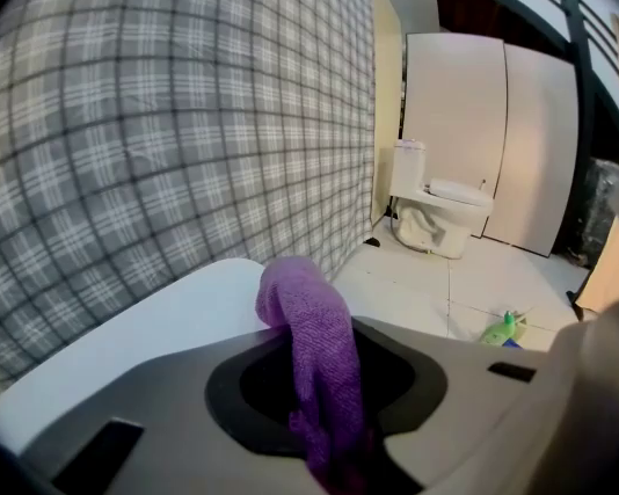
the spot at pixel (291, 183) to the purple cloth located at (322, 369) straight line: 0.374 meters.
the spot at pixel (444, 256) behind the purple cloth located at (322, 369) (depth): 0.770 meters.
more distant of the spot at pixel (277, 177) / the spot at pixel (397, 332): The spot at pixel (277, 177).
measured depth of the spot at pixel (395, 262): 0.880 meters.
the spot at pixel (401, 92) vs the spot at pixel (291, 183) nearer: The spot at pixel (291, 183).
